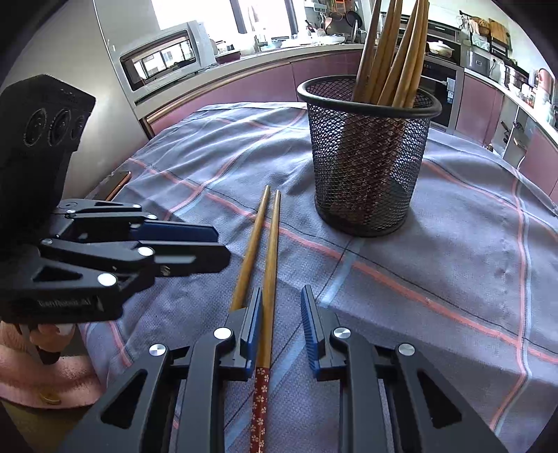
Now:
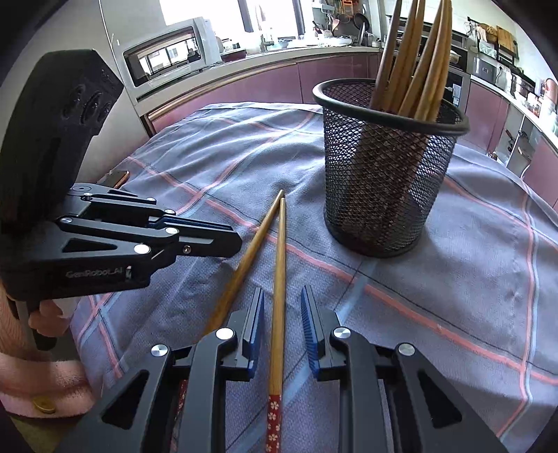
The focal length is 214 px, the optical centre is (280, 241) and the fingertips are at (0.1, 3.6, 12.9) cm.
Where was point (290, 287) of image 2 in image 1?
[284, 266]
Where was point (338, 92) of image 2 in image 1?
[321, 89]
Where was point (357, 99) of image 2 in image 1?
[341, 94]
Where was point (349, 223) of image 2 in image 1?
[337, 206]
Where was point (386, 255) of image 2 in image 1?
[373, 235]
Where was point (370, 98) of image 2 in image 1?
[352, 93]
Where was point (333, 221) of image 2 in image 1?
[322, 206]
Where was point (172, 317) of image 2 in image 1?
[176, 300]
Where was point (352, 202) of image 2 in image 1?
[339, 188]
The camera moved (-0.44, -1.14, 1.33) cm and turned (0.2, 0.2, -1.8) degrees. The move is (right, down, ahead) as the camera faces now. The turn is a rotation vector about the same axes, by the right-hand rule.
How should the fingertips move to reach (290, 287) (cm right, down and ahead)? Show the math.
Same point in image 1: (284, 266)
Lens distortion: small
Corrected for the turn = (284, 266) rotated by (-0.2, -0.2, 1.8) degrees = (282, 267)
Parallax in y = 267 - 287 = -20 px
Pixels from centre = 267 - 241 = 26 px
Depth = (focal length * move down - pixels from centre * move ahead) / parallax = (214 * (-1.14) - 26 * 1.33) / (-20) = (-243.96 - 34.58) / (-20) = -278.54 / (-20) = 13.9 cm
Right of the camera = (x - centre x) * depth / focal length = (290 - 280) * 13.9 / 214 = 0.6 cm
Down from the camera = (y - centre y) * depth / focal length = (287 - 241) * 13.9 / 214 = 3.0 cm
From the fingertips = (right, down, depth) - fingertips = (0.6, 3.0, 13.9) - (0.1, 3.6, 12.9) = (0.5, -0.6, 1.0) cm
Between the fingers? maybe
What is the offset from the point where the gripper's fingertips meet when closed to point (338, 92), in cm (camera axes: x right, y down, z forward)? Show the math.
Same point in image 1: (321, 89)
Lens distortion: too large to triangulate
Depth ≈ 11.0 cm
Right of the camera ≈ 3.7 cm
Down from the camera ≈ -9.6 cm
From the fingertips = (right, down, depth) - fingertips = (3.7, -9.6, 11.0) - (0.1, 3.6, 12.9) = (3.6, -13.2, -1.9) cm
Between the fingers? no
